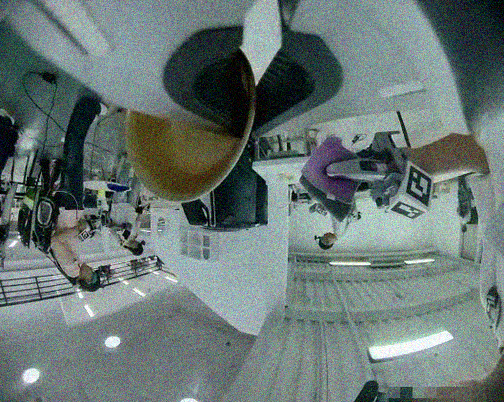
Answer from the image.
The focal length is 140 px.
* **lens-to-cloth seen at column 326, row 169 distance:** 0.8ft
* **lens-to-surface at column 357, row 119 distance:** 4.8ft
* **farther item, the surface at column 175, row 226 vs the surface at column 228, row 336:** The surface at column 228, row 336
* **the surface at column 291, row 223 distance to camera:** 15.0ft
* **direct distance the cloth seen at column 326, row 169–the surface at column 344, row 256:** 16.2ft
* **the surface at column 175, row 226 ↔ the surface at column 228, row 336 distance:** 15.2ft
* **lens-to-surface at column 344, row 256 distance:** 12.9ft
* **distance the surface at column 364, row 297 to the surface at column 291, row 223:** 9.5ft
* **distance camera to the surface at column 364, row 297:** 7.2ft
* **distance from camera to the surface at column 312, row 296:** 8.4ft
